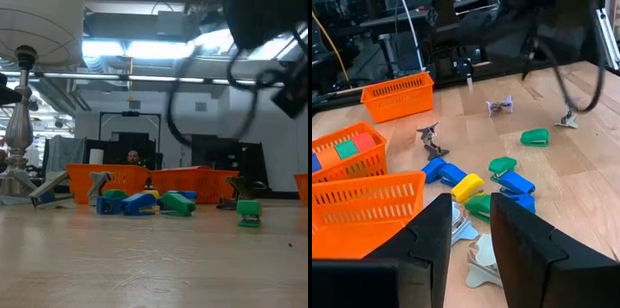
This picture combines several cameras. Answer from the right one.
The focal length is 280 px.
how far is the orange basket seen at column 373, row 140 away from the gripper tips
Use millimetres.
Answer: 318 millimetres
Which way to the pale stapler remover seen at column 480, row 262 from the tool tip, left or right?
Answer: right
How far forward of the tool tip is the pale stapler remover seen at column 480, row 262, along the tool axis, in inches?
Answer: 2.9 inches
